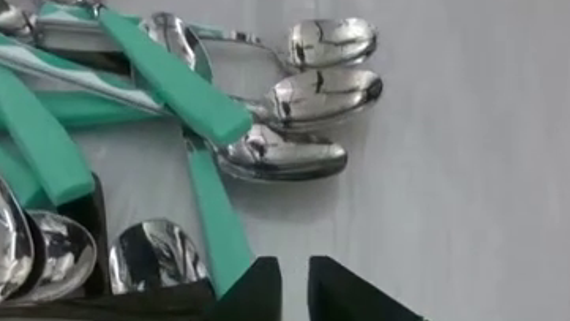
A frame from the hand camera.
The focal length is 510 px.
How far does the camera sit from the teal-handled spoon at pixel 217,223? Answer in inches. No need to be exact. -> Roughly 8 in from the viewpoint.
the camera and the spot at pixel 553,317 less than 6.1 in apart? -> No
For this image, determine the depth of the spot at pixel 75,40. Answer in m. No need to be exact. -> Approximately 0.27 m.
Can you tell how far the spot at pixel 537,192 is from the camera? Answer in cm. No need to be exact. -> It's 24 cm away.
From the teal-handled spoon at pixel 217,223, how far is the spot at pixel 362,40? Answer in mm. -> Roughly 126 mm.
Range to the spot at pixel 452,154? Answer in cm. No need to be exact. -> It's about 24 cm away.
